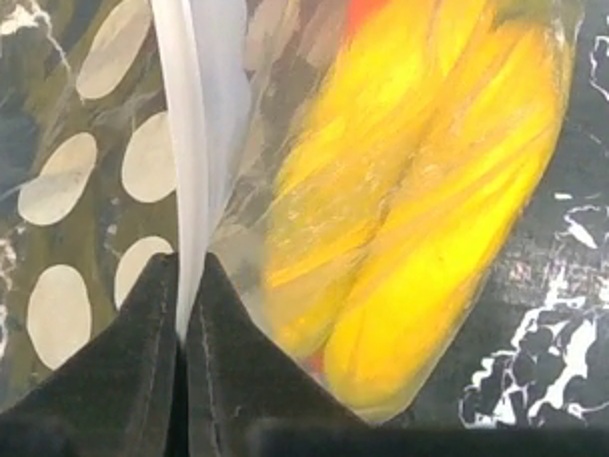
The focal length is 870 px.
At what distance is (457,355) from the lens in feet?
1.215

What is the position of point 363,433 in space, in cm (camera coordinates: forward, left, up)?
(3.5, -0.2, -0.8)

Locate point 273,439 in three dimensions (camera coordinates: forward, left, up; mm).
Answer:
(38, 1, -9)

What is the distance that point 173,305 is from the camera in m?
0.118

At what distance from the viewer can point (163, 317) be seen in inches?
4.42

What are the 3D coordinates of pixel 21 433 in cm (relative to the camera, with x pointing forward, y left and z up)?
(3.5, 1.2, -0.8)

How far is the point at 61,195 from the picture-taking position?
0.373m

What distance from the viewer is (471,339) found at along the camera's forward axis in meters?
0.368

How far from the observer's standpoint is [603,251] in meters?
0.354

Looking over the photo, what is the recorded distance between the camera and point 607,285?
1.169 ft

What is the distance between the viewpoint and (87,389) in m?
0.088

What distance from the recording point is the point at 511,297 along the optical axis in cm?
36.3
